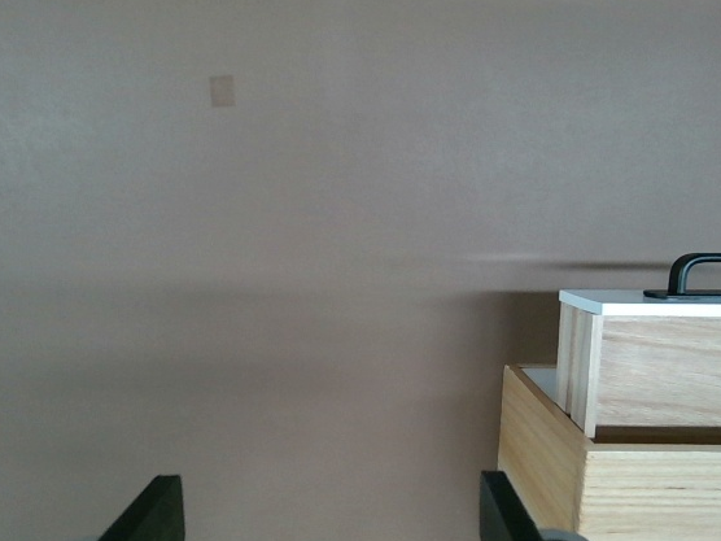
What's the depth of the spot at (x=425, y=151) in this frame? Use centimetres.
about 51.8 cm
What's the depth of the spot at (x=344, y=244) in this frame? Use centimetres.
about 53.1 cm
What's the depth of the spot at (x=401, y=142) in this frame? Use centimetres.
about 51.7 cm
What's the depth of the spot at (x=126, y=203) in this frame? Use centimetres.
about 52.3 cm
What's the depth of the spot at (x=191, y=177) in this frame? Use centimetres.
about 52.0 cm
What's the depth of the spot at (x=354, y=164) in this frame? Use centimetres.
about 52.0 cm
